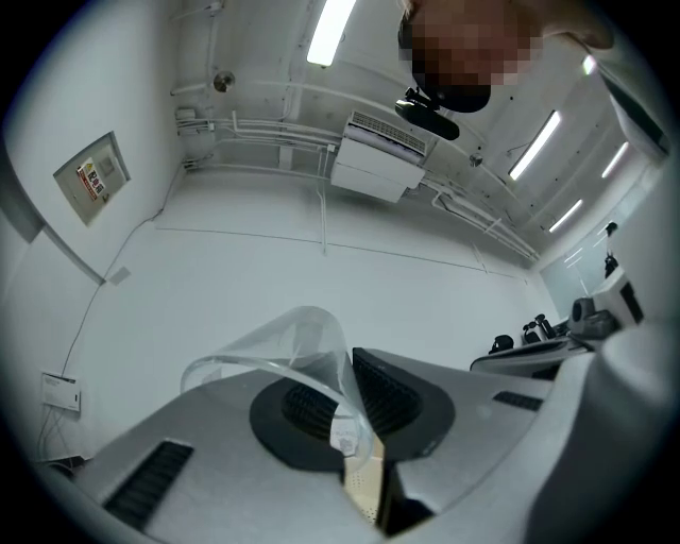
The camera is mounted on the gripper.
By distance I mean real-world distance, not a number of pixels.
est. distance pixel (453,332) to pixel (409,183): 1.64 m
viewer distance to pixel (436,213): 2.48 m
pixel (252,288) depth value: 1.02 m
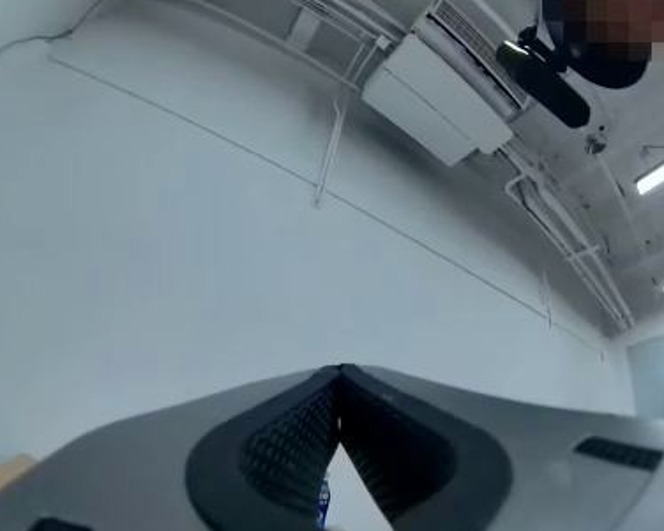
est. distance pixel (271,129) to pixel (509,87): 1.46 m
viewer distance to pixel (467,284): 1.65 m
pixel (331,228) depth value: 1.24 m
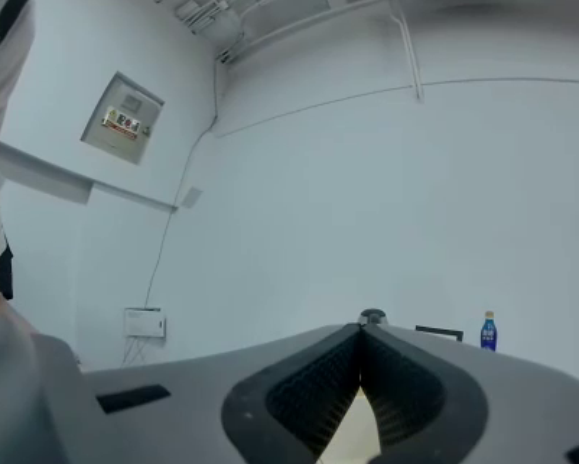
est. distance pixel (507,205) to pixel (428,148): 0.45 m
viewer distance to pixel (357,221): 0.99 m
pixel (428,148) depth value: 0.84 m
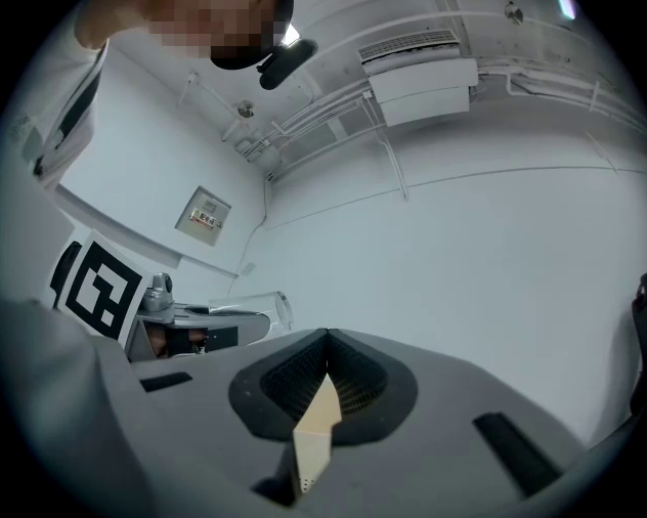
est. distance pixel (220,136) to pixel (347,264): 2.35 m
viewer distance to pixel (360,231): 1.15 m
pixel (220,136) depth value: 1.54 m
